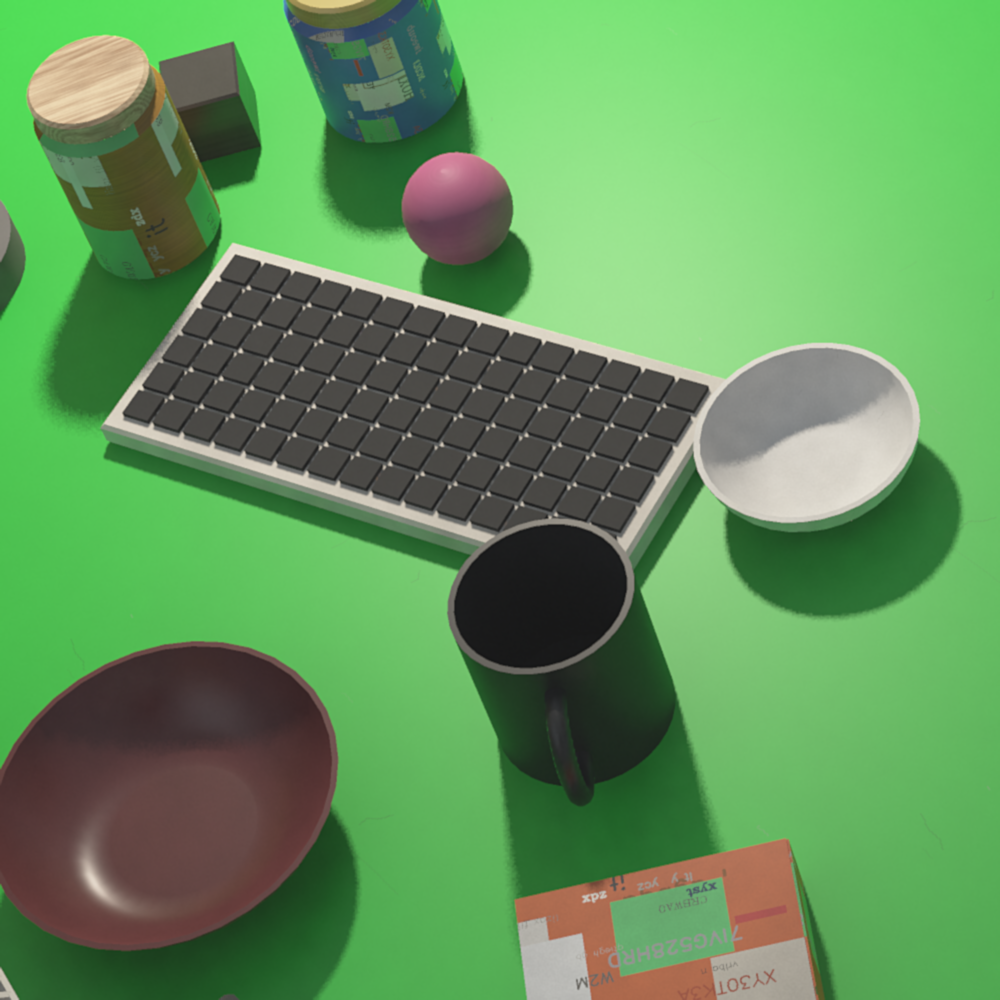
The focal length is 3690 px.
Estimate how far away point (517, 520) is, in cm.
175.6
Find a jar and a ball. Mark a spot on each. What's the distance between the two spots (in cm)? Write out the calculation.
Jar: pixel (122, 157), depth ≈ 186.5 cm
Ball: pixel (457, 208), depth ≈ 184.9 cm
Offset across the image ≈ 17.2 cm
Depth offset = 186.5 − 184.9 = 1.6 cm
Distance = √(offset across the image² + depth offset²) = √(17.2² + 1.6²) = 17.3 cm
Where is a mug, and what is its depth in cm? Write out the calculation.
Pixel: (551, 620)
Edges: (511, 528), (618, 775)
Size in the image = √((618 − 511)² + (775 − 528)²) = 269 px
True size ≈ 12.2 cm
Distance = focal length × true size / size in the image = 3690 × 12.2 / 269 = 167.4 cm
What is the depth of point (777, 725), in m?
1.667
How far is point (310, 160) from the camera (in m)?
1.966
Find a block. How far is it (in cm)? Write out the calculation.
Pixel: (214, 100)
Edges: (194, 52), (236, 152)
Size in the image = √((236 − 194)² + (152 − 52)²) = 108 px
True size ≈ 5.8 cm
Distance = focal length × true size / size in the image = 3690 × 5.8 / 108 = 198.2 cm
